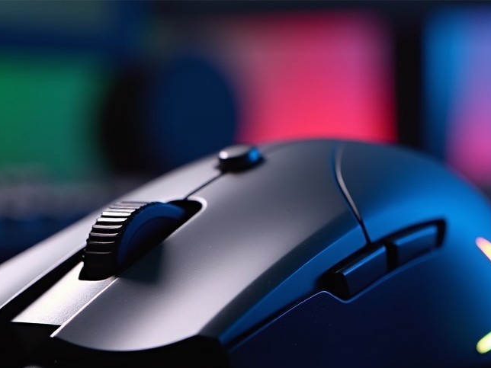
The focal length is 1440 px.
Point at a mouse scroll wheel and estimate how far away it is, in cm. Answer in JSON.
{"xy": [127, 235], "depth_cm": 24.0}
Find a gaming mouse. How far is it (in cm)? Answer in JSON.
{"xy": [261, 289], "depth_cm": 22.7}
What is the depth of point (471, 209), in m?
0.269
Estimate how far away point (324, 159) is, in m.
0.264
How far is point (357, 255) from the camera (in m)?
0.243
